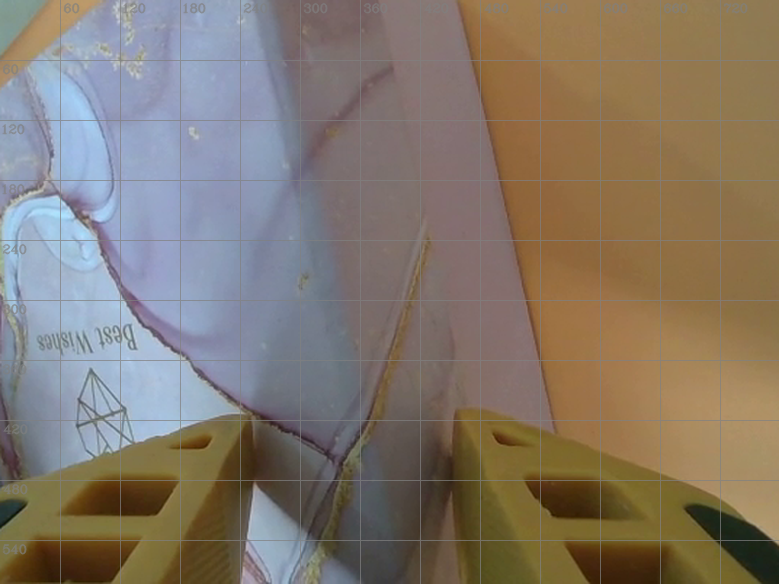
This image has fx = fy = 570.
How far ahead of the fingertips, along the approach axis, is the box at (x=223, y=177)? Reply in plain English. 0.011 meters forward.
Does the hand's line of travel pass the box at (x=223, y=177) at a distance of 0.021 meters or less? no
